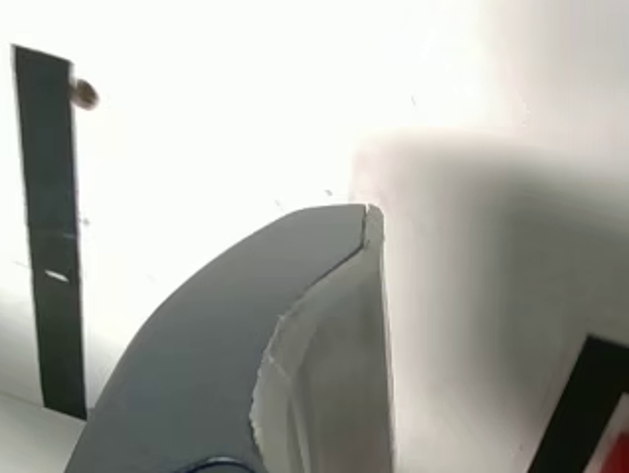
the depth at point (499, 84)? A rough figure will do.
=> about 20 cm
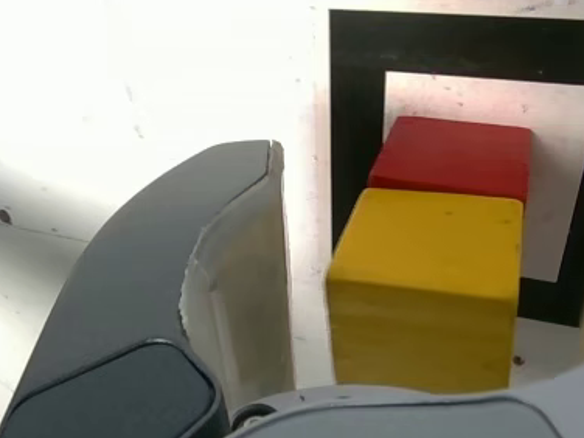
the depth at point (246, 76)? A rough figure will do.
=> about 20 cm
